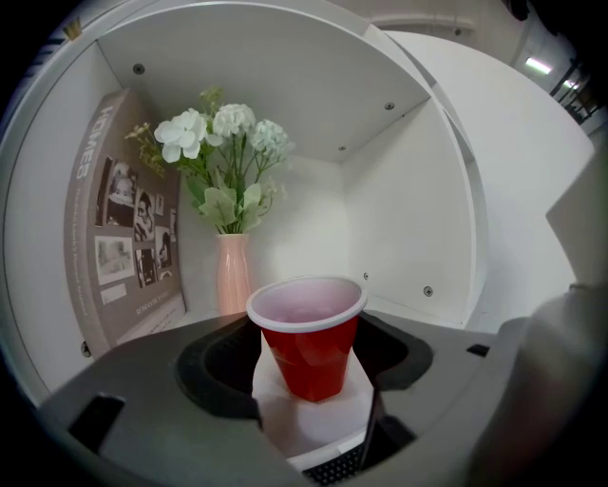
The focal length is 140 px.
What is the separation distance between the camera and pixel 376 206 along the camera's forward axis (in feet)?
0.800

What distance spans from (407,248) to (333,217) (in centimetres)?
16.6

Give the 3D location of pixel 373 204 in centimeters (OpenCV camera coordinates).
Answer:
(12.9, -7.1, 24.9)

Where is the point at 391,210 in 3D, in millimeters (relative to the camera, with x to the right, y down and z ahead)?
(144, -51, 214)

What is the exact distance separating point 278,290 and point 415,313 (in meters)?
0.205

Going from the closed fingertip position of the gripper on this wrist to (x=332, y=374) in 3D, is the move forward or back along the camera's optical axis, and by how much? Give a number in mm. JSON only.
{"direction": "back", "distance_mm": 37}

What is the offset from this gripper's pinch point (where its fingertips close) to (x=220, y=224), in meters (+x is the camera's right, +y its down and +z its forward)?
(-0.112, -0.075, 0.052)

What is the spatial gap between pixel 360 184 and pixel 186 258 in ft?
1.184

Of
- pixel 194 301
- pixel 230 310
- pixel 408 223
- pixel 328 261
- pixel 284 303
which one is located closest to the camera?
pixel 284 303

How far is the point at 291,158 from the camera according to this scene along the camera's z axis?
0.279 m

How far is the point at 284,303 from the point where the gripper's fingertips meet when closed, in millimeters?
27

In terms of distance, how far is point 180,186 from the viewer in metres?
0.204

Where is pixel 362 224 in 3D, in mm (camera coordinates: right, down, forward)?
(118, -34, 282)

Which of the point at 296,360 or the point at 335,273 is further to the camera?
the point at 335,273

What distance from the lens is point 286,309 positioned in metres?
0.099

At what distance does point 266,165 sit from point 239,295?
0.568 ft

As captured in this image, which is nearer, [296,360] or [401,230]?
[296,360]

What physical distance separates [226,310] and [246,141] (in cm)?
20.7

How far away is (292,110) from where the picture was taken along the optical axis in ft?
0.536

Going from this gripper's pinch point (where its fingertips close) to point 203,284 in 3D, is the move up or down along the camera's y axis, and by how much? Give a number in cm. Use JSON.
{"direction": "down", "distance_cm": 2.4}

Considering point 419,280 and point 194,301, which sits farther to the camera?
point 194,301

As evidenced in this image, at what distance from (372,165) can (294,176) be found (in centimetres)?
15.7

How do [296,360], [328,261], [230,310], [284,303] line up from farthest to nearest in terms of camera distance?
[328,261]
[230,310]
[284,303]
[296,360]

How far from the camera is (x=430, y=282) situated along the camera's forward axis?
15.7cm

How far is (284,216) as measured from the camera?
0.274 meters

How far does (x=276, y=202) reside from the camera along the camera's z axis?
0.882 feet

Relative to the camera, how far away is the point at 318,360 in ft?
0.213
